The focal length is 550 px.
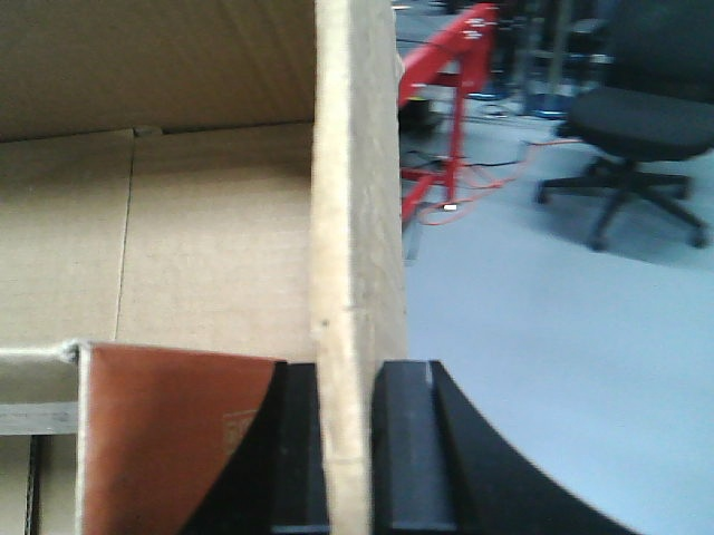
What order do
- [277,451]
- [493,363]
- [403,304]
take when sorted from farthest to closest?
[493,363] → [403,304] → [277,451]

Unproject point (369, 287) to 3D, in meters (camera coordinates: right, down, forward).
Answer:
(0.003, 0.007, 0.105)

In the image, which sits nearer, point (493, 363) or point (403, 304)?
point (403, 304)

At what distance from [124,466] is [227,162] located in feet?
0.679

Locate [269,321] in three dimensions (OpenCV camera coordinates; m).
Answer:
(-0.046, 0.038, 0.291)

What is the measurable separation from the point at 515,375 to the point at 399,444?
1602 mm

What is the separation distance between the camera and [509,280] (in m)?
1.889

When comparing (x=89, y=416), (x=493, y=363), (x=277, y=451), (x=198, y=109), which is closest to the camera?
(x=277, y=451)

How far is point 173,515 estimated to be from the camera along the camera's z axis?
13.2 cm

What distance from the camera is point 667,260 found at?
6.277 ft

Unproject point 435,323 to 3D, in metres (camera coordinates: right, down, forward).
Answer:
(0.251, 0.236, 1.756)

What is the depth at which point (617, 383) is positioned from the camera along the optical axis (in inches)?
60.55

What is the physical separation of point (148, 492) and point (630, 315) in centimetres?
183.8

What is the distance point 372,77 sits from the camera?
0.130 m

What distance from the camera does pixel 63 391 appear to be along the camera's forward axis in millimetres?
146

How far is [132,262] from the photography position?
31.1 cm

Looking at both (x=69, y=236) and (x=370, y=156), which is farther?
(x=69, y=236)

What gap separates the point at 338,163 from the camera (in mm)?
95

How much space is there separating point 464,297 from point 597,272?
0.465 meters

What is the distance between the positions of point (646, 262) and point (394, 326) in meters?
2.017

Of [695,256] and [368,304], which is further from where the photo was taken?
[695,256]

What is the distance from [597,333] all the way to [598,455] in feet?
1.310

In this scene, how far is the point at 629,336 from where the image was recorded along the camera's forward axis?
1.664m
